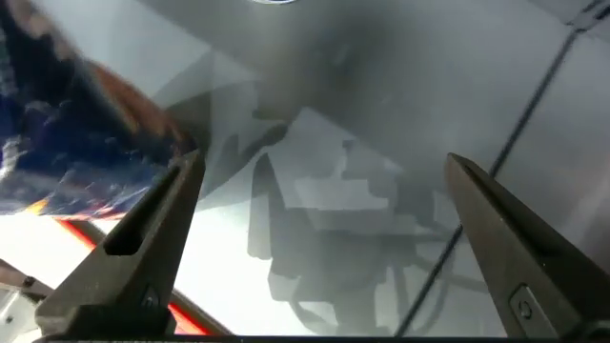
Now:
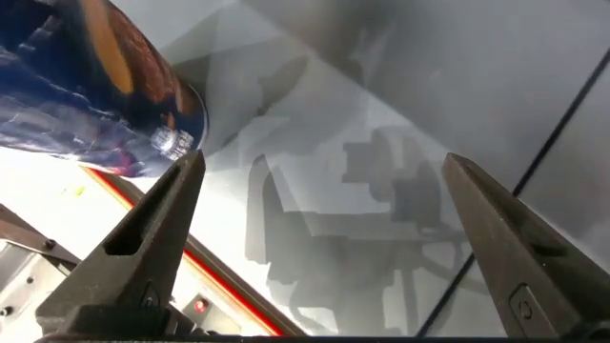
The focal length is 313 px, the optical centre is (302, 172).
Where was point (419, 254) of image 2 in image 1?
[413, 252]
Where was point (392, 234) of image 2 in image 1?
[389, 231]
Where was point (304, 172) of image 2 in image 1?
[304, 173]
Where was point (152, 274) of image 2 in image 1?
on the gripper
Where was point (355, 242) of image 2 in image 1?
[354, 238]
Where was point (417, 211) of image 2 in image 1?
[413, 208]
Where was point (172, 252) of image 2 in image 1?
on the gripper
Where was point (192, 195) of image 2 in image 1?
on the gripper
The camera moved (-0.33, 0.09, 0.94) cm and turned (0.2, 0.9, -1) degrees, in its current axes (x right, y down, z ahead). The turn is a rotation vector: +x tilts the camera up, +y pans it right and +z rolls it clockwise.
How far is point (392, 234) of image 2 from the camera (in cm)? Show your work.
Match in image 1: (389, 231)
Lens distortion: small
Without the rotation = (389, 231) rotated by (-0.2, -0.9, 1) degrees = (383, 233)
Parallax in x = 383 - 392 = -9 px, too small to triangulate
Estimated depth ≈ 18.8 cm
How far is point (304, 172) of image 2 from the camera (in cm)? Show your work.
Match in image 1: (304, 173)
Lens distortion: small
Without the rotation = (304, 173) rotated by (-0.2, -0.9, 1) degrees = (299, 174)
Parallax in x = 299 - 304 = -5 px, too small to triangulate
Estimated depth ≈ 19.6 cm
